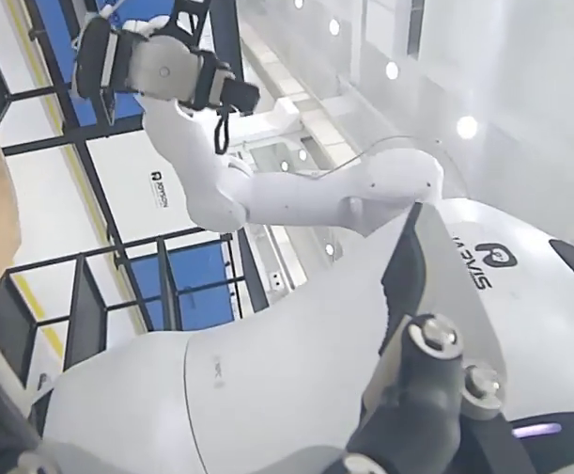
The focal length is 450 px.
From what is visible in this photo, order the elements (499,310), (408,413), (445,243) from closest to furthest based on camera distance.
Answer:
(408,413)
(445,243)
(499,310)

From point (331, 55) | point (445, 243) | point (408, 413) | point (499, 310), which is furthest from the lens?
point (331, 55)

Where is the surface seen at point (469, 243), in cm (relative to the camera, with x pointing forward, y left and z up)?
(47.5, -17.3, -0.4)

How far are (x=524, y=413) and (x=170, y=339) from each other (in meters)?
0.368

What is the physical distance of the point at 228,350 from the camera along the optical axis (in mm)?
532

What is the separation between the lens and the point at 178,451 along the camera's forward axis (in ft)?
1.564

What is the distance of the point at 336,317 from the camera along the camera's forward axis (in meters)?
0.509

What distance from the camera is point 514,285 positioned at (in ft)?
1.451

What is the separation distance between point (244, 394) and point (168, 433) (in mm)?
91

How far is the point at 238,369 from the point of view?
1.671ft

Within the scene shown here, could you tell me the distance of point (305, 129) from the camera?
19.858ft

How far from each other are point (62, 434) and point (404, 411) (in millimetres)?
546

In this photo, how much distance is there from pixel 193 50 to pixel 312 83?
20.910 ft

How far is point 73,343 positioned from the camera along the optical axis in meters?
1.448

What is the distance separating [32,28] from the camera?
2625mm

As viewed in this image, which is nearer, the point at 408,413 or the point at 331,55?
the point at 408,413

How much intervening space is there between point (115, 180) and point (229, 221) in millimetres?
3270

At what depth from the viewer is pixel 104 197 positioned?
3.657m

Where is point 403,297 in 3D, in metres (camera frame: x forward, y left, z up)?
(0.114, -0.027, -0.014)

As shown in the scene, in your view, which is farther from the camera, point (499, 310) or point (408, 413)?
point (499, 310)

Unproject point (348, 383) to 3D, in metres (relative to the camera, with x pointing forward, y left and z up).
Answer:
(0.468, -0.057, -0.140)

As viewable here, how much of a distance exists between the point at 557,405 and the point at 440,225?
1.176ft
